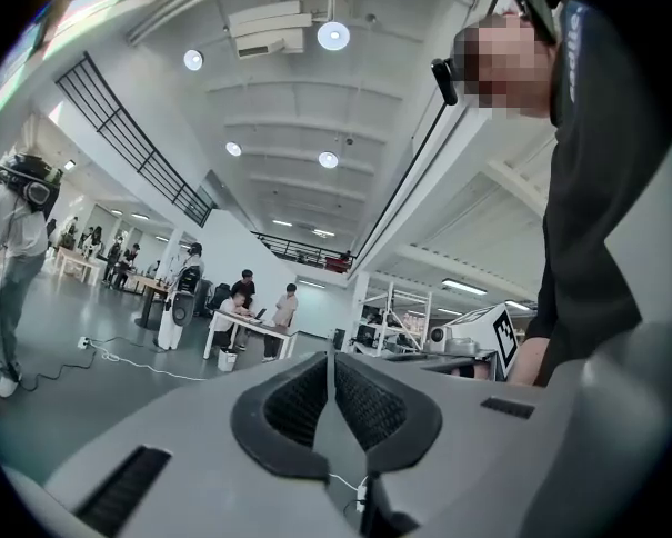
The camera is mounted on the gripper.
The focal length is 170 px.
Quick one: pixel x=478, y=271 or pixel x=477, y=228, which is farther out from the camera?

pixel x=478, y=271

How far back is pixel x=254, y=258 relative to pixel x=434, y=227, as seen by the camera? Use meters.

2.76 m

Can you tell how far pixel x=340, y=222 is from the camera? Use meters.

9.00 m

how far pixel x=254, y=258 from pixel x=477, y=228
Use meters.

5.47 m

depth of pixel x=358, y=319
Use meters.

3.86 m

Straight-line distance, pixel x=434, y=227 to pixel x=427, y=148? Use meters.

1.22 m

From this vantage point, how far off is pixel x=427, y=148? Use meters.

1.30 m

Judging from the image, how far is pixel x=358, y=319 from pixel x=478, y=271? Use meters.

2.85 m

